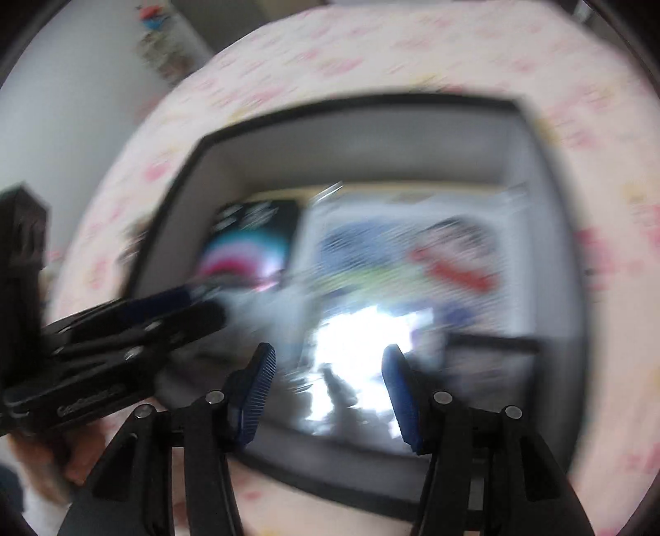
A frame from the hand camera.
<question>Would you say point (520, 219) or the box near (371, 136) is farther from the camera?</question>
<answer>the box near (371, 136)</answer>
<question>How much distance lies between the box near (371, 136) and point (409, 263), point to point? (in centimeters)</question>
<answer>11.5 cm</answer>
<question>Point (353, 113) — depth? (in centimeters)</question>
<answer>17.0 cm</answer>
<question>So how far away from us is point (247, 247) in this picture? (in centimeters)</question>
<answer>21.7 cm</answer>
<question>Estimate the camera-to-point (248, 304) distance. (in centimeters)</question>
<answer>19.5 cm</answer>
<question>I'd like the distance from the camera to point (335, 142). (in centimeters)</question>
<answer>20.4 cm</answer>
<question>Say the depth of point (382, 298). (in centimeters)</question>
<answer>16.3 cm</answer>
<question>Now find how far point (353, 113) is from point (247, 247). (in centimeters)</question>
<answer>14.6 cm</answer>
